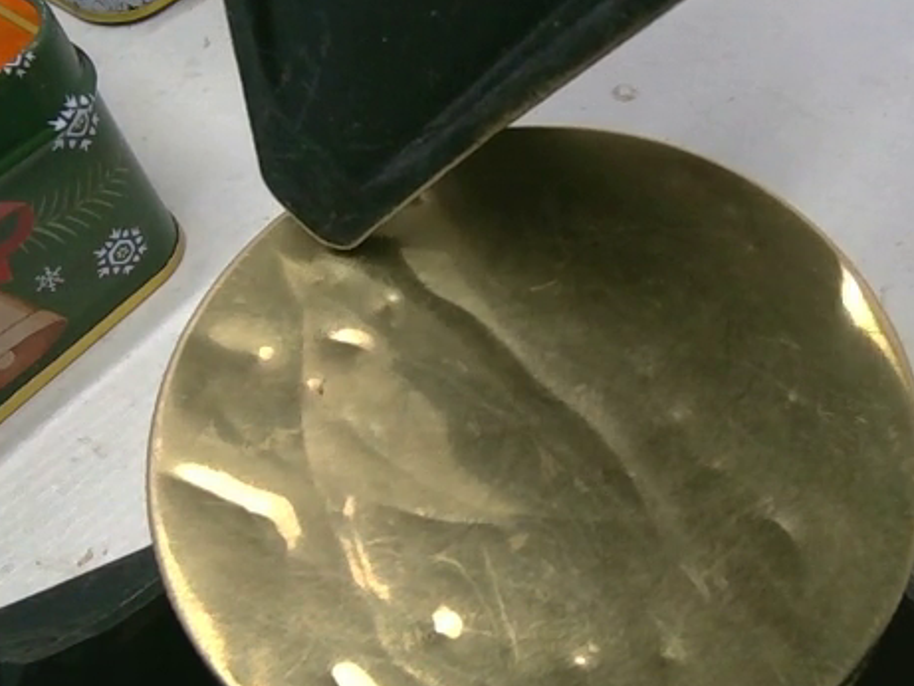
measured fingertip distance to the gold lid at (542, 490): 6.5 cm.
